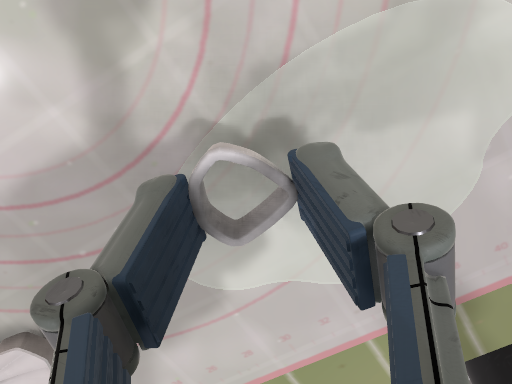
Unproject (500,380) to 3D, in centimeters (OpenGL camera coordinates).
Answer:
(27.9, -21.5, -54.2)

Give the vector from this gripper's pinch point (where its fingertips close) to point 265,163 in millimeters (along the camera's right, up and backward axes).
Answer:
(5, 13, 1)

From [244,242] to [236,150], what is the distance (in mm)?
29

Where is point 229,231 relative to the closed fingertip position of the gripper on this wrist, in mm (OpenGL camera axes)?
(-5, -6, -12)

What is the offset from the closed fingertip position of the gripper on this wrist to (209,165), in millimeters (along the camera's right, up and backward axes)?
(-9, 13, 2)

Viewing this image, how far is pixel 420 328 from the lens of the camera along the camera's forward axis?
0.231 feet

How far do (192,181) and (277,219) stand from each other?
0.087ft

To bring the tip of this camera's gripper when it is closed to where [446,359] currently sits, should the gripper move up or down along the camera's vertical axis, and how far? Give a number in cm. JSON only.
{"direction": "down", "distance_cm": 1.9}

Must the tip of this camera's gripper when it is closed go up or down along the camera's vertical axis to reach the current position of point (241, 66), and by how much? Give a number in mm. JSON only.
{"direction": "up", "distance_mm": 46}

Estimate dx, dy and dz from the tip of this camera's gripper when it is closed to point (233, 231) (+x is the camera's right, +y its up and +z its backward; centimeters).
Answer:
(-0.4, -0.6, -1.4)

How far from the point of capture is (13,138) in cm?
16.3

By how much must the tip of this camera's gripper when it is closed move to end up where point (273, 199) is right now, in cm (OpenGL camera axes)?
(0.8, 0.4, -1.2)

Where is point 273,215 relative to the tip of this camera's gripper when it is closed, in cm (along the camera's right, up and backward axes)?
(0.8, -0.1, -0.7)

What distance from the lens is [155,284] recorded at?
0.108 meters

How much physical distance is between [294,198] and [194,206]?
0.028 m

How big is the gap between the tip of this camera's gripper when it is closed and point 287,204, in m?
0.013

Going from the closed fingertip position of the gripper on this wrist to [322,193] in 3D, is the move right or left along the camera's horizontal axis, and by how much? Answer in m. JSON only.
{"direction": "right", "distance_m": 0.018}

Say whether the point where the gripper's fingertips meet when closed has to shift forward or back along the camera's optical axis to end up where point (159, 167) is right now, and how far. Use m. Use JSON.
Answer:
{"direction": "forward", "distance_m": 0.043}

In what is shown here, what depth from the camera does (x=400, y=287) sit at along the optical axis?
3.07 inches

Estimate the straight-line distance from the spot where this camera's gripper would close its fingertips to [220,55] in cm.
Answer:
5.5
